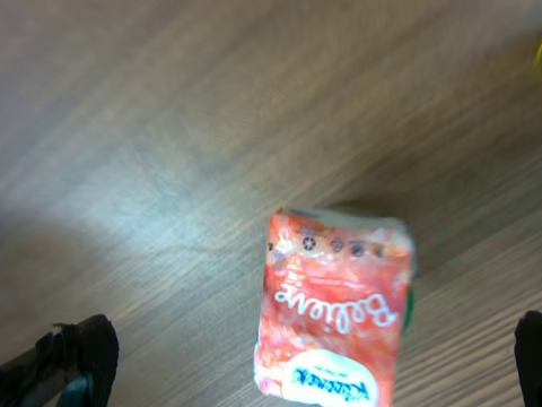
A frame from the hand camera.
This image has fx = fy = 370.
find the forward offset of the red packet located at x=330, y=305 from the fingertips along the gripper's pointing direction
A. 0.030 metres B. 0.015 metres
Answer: A
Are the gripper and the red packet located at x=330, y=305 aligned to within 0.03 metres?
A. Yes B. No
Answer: A
